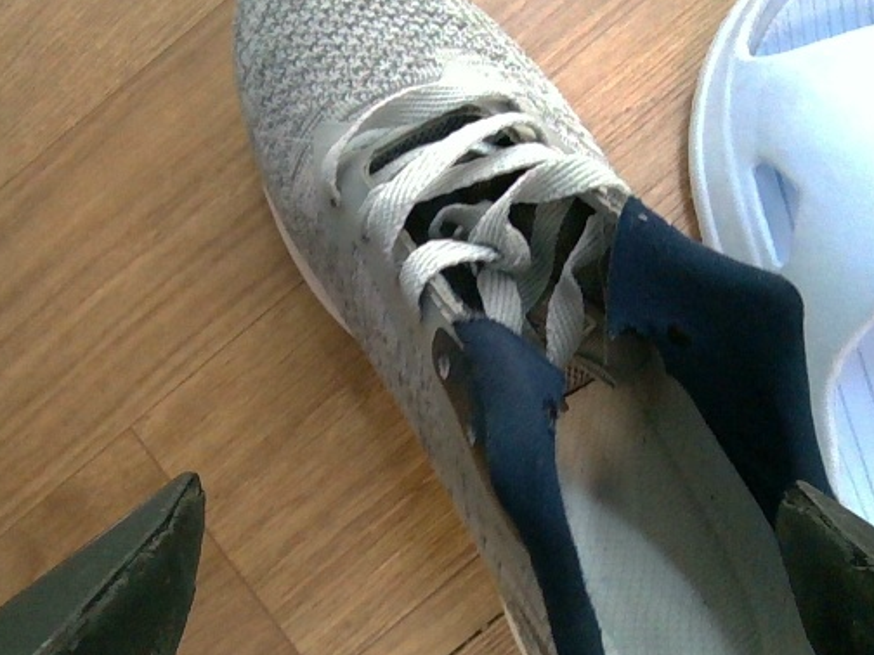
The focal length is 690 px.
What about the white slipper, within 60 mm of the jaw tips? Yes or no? No.
